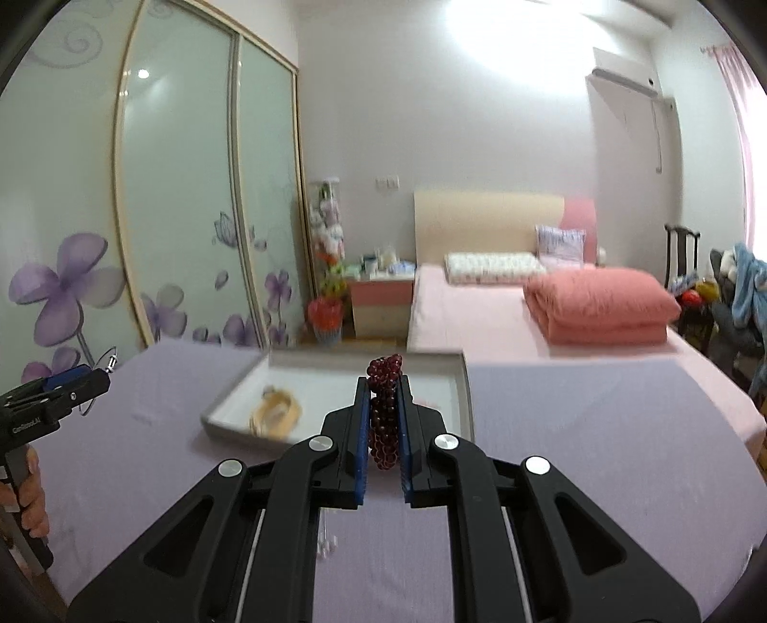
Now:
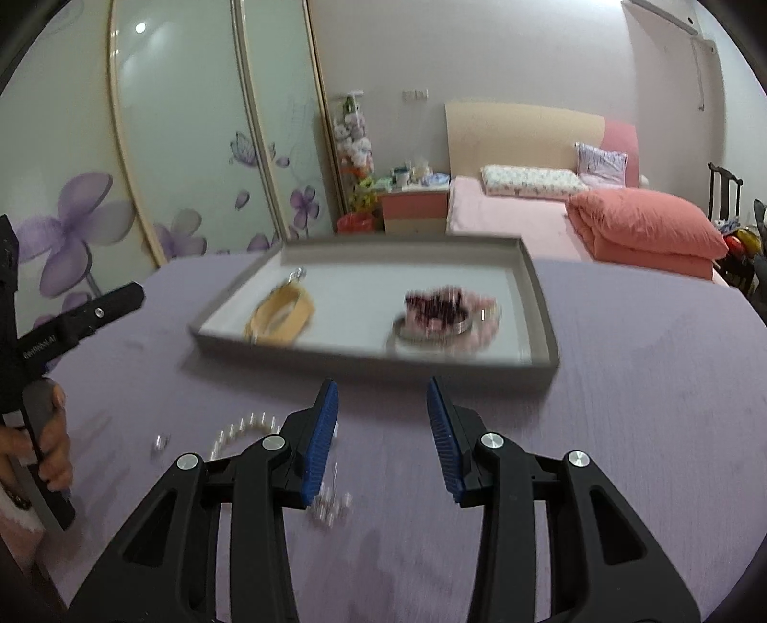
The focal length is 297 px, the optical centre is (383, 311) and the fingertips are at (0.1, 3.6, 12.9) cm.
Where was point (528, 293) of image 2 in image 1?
[463, 400]
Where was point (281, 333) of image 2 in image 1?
[278, 429]
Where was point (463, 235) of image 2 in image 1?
[417, 352]
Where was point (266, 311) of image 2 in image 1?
[263, 409]
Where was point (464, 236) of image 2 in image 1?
[418, 353]
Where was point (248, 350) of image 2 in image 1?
[251, 440]
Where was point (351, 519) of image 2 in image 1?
[337, 553]
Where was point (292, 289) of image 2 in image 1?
[283, 395]
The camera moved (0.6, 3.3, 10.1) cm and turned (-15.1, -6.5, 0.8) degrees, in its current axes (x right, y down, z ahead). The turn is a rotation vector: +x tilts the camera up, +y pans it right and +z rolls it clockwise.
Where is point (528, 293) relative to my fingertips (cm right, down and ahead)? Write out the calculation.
Match in image 1: (463, 400)
Lens distortion: too large to triangulate
Estimated depth ≈ 26.9 cm
Right of the camera ≈ 14.4 cm
Down from the camera ≈ -1.8 cm
Offset = (right, down, depth) - fingertips = (14.4, -1.8, 26.9) - (0.1, 3.6, 12.9) = (14.3, -5.4, 14.0) cm
Between the fingers? no
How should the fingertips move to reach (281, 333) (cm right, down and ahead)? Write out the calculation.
Match in image 1: (278, 429)
Lens distortion: too large to triangulate
Estimated depth ≈ 24.7 cm
Right of the camera ≈ -8.8 cm
Down from the camera ≈ 1.9 cm
Offset = (right, down, depth) - fingertips = (-8.8, 1.9, 24.7) - (0.1, 3.6, 12.9) = (-8.9, -1.7, 11.8) cm
Between the fingers? no
